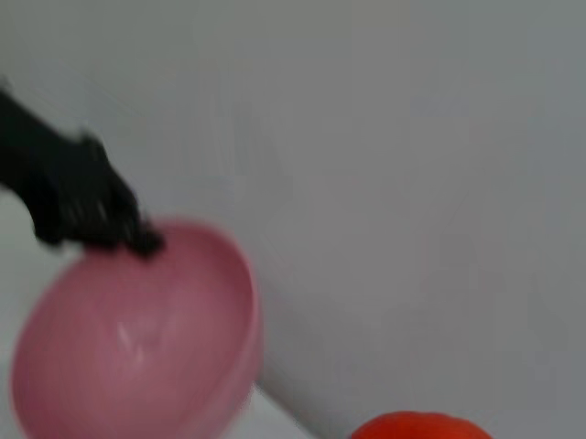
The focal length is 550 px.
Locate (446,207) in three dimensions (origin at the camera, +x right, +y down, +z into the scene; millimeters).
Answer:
(105, -10, 396)

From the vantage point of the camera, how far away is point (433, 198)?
0.400 m

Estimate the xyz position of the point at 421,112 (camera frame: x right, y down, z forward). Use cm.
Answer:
(8.4, -7.5, 38.1)

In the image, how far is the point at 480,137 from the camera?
36.3 cm

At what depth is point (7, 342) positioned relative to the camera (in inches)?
21.46

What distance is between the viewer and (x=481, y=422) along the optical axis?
446 millimetres

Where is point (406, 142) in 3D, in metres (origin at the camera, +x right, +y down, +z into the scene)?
(0.076, -0.056, 0.395)

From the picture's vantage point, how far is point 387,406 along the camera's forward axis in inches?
19.72

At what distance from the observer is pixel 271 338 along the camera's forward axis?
0.564 meters

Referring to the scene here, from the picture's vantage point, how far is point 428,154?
0.388 metres

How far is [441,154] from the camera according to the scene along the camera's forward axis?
0.383 meters

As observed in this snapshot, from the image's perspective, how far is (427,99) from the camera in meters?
0.375
